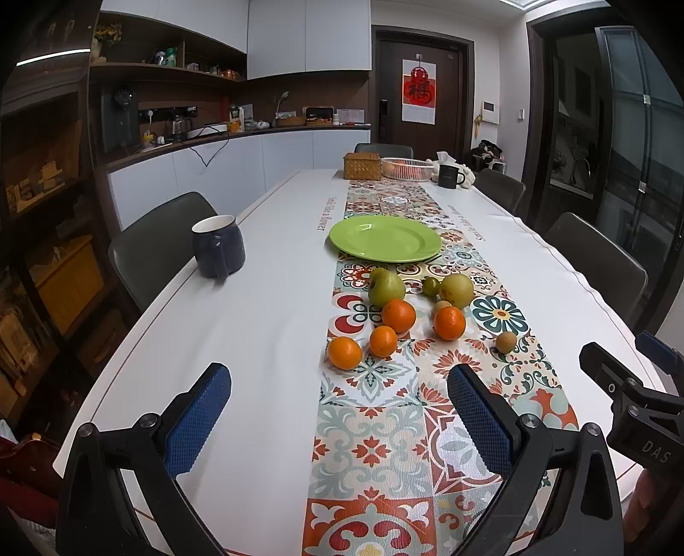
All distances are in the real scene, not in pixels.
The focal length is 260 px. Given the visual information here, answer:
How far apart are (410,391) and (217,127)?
1.56 metres

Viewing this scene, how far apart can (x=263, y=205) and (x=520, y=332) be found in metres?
0.72

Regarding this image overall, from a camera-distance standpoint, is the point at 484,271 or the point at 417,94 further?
the point at 417,94

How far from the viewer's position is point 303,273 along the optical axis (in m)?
0.42

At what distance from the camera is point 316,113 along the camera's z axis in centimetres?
188.4

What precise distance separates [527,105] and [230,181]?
7.471 ft

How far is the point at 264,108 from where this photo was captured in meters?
1.91

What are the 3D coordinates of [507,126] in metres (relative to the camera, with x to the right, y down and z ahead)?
(1.495, -1.458, 1.635)

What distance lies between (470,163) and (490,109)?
0.61 meters

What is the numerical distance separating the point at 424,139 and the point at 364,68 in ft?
3.14

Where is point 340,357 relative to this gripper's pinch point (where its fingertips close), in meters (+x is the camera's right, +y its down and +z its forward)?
(0.002, 0.030, 0.119)

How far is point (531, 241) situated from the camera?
1.858ft

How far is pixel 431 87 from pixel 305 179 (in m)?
1.94

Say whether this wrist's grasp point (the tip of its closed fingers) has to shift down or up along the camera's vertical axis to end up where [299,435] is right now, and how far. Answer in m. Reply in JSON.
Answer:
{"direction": "down", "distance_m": 0.091}

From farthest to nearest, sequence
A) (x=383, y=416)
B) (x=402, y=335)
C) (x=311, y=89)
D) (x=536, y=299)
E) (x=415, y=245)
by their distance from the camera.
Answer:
(x=311, y=89), (x=415, y=245), (x=536, y=299), (x=402, y=335), (x=383, y=416)

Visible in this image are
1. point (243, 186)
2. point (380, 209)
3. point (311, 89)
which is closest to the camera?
point (380, 209)

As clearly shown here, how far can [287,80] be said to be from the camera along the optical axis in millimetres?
1713

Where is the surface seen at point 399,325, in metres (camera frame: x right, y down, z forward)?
(0.067, 0.039, 0.287)

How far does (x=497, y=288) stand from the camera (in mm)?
382

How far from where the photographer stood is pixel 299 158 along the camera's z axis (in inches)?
76.49

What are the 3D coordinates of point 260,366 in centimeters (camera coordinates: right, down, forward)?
(-8.4, 8.1, 26.5)

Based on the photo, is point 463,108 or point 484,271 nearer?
point 484,271

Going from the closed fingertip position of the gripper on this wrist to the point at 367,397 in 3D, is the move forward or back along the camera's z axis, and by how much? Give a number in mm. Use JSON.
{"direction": "forward", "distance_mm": 104}

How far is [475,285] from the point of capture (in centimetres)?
38.9

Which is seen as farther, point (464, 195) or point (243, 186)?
point (243, 186)

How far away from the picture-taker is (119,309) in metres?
0.80

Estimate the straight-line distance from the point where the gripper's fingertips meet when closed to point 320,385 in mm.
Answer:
132
